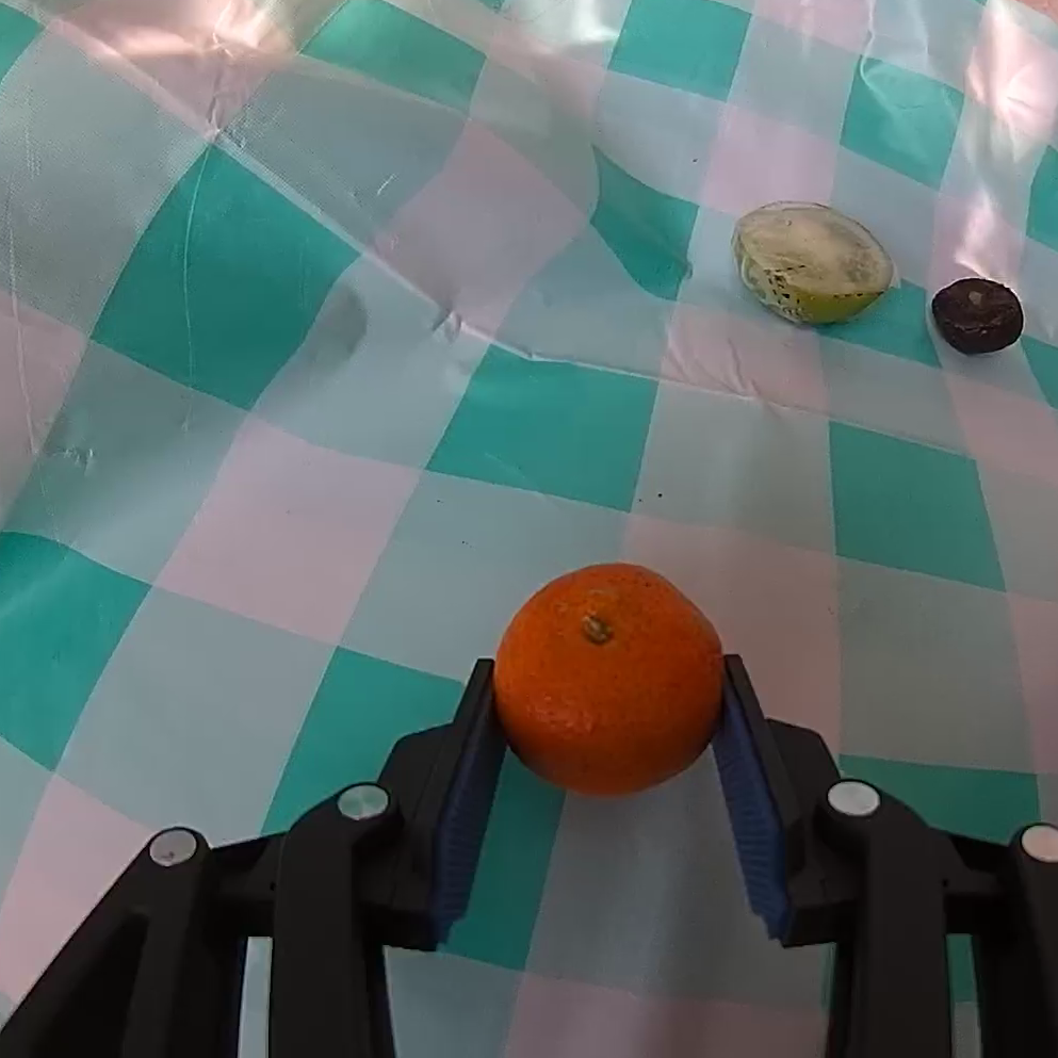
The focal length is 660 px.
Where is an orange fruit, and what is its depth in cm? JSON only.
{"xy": [605, 664], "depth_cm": 10.0}
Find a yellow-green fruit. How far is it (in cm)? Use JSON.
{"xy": [813, 265], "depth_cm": 22.1}
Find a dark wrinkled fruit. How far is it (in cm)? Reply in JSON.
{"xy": [978, 318], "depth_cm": 23.9}
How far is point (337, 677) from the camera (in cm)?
13.0
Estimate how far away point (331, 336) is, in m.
0.170
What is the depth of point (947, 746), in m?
0.133
